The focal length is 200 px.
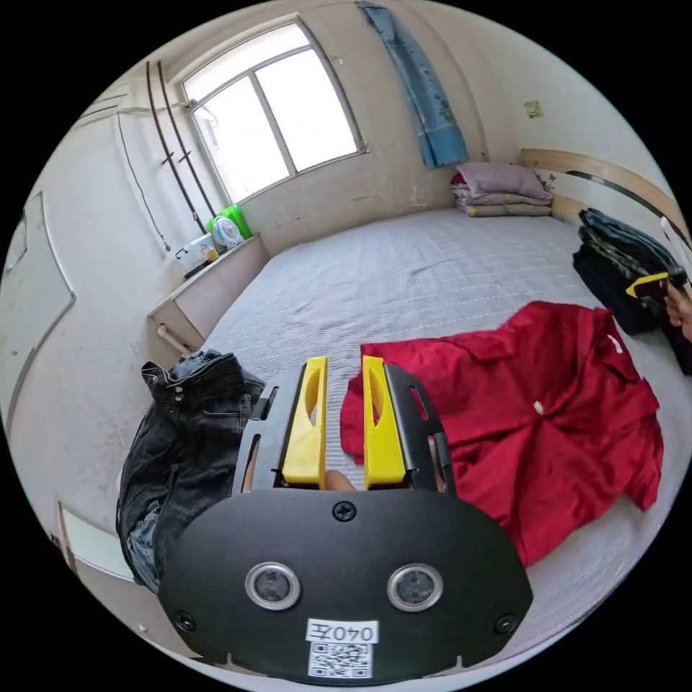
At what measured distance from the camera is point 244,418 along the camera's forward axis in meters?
0.38

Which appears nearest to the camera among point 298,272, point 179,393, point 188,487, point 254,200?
point 188,487

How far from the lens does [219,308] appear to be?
1154 millimetres

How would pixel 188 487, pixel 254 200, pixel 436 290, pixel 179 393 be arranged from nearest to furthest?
pixel 188 487 → pixel 179 393 → pixel 436 290 → pixel 254 200

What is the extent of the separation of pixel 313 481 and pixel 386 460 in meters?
0.03

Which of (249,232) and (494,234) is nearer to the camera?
(494,234)

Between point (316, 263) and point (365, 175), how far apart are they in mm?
962

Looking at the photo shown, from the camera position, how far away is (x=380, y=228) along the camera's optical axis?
1.26 meters

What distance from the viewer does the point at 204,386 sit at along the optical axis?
0.40m

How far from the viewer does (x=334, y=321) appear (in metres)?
0.62

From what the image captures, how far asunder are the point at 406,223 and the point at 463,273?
864mm

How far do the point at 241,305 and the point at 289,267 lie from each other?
40.3 centimetres

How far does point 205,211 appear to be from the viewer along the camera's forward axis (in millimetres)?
1238

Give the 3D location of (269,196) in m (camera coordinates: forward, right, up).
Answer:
(1.402, -0.715, 1.371)

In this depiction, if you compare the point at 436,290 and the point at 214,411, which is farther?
the point at 436,290

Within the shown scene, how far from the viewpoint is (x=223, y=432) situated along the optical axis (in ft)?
1.13

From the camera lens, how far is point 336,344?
0.54 meters

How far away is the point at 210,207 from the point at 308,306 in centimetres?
160.1

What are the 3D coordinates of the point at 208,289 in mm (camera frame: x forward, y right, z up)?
(1076, -900, 398)

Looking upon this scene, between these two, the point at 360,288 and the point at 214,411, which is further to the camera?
the point at 360,288

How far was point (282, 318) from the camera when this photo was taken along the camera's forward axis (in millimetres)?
742

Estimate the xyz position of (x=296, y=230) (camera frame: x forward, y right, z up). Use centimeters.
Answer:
(159.4, -47.9, 108.6)

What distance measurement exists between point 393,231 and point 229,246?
126.3 centimetres
